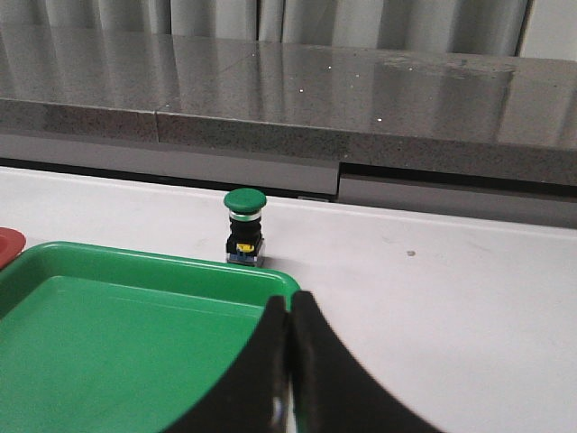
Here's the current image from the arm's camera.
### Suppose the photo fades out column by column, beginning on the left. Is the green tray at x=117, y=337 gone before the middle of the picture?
yes

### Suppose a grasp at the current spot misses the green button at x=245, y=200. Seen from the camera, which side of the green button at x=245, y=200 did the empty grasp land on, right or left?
right

